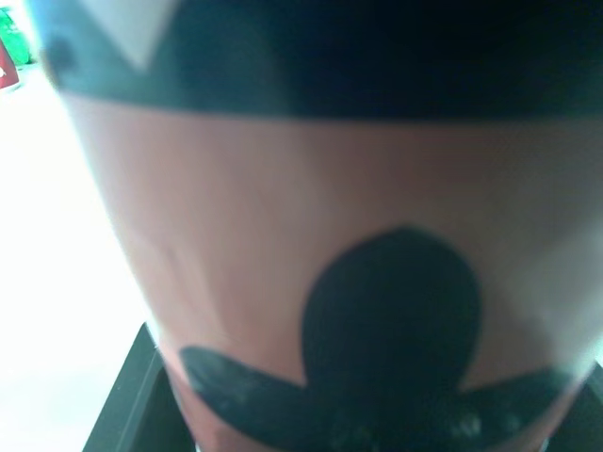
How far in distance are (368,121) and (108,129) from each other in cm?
3.8

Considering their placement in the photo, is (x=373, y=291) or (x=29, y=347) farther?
(x=29, y=347)

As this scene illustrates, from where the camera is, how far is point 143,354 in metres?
0.072

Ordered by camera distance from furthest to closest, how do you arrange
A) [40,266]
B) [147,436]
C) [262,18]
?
1. [40,266]
2. [147,436]
3. [262,18]

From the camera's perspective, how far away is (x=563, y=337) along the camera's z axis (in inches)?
2.39

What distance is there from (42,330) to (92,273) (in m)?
0.033

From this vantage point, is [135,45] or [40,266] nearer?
[135,45]

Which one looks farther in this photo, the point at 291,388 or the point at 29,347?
the point at 29,347

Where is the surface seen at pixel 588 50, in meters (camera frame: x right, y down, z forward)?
(0.033, -0.020, 0.043)

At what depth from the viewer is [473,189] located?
0.155 ft

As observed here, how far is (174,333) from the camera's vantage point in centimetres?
6.5

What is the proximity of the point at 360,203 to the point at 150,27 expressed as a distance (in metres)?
0.034

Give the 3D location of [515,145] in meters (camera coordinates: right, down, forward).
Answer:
(0.026, -0.010, 0.046)

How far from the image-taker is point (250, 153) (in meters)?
0.047

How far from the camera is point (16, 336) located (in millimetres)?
142

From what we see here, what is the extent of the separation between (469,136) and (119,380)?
0.071 meters

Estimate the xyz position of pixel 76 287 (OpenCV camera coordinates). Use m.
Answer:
(-0.100, 0.028, 0.164)

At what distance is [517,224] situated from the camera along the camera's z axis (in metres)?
0.050

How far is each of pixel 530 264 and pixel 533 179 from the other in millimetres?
13

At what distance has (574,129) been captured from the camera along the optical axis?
0.046m

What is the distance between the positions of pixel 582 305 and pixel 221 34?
68 mm

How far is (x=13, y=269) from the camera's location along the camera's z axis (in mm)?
177

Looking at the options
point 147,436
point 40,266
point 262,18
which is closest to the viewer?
point 262,18
